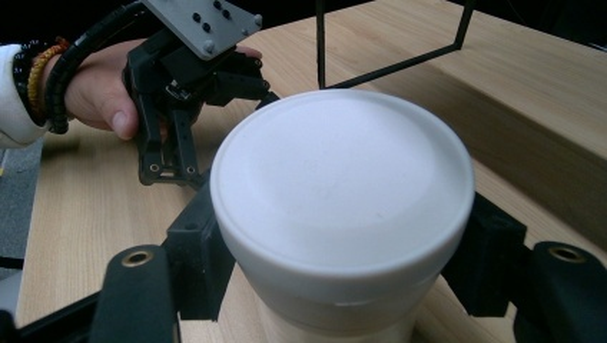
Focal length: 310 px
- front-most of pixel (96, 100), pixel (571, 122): pixel (96, 100)
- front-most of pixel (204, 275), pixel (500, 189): pixel (204, 275)
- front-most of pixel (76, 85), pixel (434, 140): pixel (434, 140)
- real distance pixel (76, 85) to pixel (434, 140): 9.1 inches
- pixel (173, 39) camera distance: 7.3 inches
